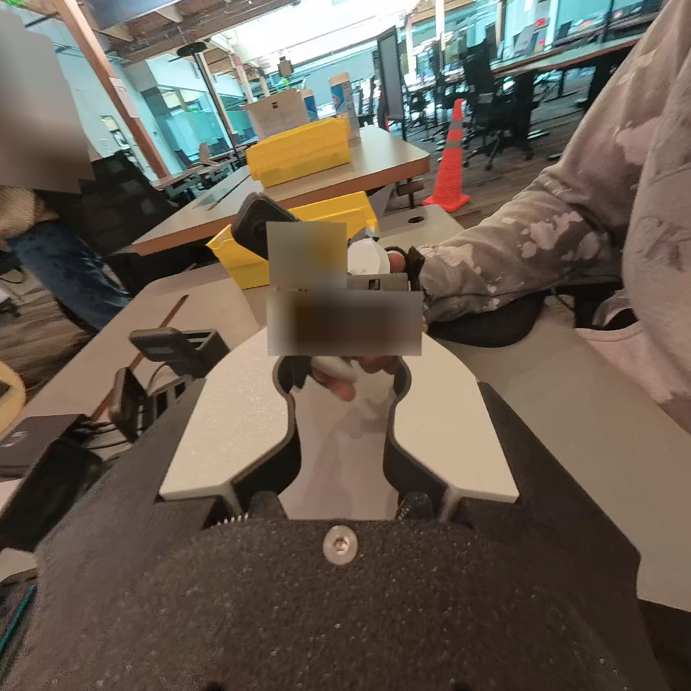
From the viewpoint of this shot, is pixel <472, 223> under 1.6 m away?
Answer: no
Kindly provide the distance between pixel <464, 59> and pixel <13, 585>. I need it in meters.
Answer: 4.238 m
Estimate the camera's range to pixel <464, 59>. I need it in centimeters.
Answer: 285.9 cm
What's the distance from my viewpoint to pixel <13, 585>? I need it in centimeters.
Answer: 19.3 cm
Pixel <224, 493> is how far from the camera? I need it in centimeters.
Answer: 6.1 cm
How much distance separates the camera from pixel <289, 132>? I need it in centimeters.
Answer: 101.3 cm
